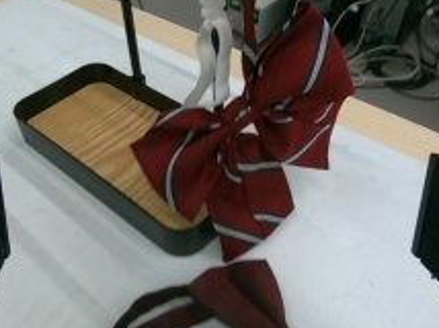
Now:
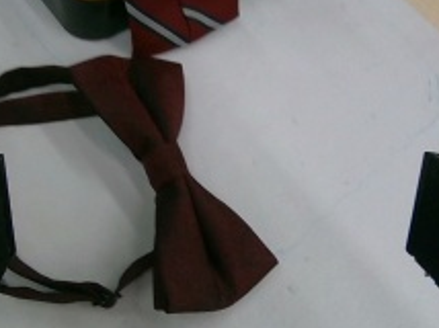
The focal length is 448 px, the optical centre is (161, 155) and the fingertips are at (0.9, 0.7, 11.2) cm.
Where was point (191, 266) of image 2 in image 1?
out of view
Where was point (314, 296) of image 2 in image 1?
out of view
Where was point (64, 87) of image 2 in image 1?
[181, 301]
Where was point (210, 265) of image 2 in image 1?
out of view
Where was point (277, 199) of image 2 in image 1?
out of view
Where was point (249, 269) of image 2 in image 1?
out of view
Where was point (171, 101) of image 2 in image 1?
[270, 293]
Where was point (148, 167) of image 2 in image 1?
out of view
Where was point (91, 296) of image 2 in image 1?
out of view
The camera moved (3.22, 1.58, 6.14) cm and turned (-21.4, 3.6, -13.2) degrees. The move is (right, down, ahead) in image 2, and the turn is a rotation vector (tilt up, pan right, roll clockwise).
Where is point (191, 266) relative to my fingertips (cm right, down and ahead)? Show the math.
In image 1: out of view, so can't triangulate
Depth ≈ 16.6 cm
Right of the camera = (x - centre x) · depth / focal length = (191 - 161) · 16.6 / 448 = 1.1 cm
Down from the camera = (y - centre y) · depth / focal length = (266 - 155) · 16.6 / 448 = 4.1 cm
From the fingertips = (right, down, depth) - fingertips = (1.1, 4.1, 16.6) - (0.9, 0.7, 11.2) = (0.2, 3.4, 5.4) cm
Would the fingertips close on that exact spot? no
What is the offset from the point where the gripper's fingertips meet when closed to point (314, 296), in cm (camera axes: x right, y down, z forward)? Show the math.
In image 1: out of view, so can't triangulate
Depth ≈ 19.1 cm
Right of the camera = (x - centre x) · depth / focal length = (314 - 161) · 19.1 / 448 = 6.5 cm
Down from the camera = (y - centre y) · depth / focal length = (296 - 155) · 19.1 / 448 = 6.0 cm
From the fingertips = (right, down, depth) - fingertips = (6.5, 6.0, 19.1) - (0.9, 0.7, 11.2) = (5.6, 5.3, 7.9) cm
Would the fingertips close on that exact spot? no
